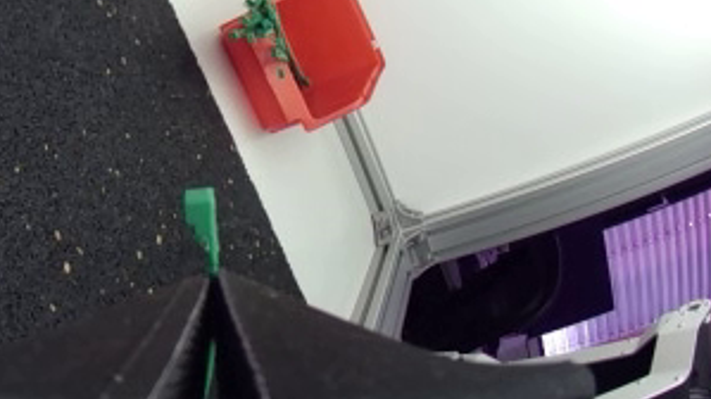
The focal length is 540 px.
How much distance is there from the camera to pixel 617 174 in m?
0.807

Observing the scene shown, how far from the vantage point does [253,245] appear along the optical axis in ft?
1.610

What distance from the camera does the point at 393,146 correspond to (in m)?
0.897

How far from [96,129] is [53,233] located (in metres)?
0.089

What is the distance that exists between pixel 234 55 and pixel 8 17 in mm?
307

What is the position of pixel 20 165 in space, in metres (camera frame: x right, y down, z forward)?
(-0.187, -0.017, 0.261)

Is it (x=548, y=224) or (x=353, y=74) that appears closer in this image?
(x=353, y=74)

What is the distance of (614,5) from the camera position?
0.740 m

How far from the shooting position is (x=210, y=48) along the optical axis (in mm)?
538

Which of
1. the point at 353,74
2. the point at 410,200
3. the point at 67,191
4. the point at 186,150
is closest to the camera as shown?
the point at 67,191

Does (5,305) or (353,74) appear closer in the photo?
(5,305)

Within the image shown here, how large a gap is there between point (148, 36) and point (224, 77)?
142 millimetres

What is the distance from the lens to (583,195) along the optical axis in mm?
832

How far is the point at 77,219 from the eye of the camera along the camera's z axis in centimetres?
29.6

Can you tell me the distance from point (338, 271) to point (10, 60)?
20.04 inches

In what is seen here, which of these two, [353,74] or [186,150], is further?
[353,74]

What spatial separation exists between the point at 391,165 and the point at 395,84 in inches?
5.41

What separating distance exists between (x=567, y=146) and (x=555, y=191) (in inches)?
2.99

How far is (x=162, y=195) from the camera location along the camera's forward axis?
38.3 centimetres

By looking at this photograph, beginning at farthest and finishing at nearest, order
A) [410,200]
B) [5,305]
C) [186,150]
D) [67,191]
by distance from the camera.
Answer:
1. [410,200]
2. [186,150]
3. [67,191]
4. [5,305]

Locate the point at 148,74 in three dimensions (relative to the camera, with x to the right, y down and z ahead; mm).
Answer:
(-165, -100, 402)

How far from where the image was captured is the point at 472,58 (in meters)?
0.817

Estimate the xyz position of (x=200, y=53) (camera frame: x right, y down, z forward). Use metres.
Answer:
(-0.154, -0.149, 0.516)
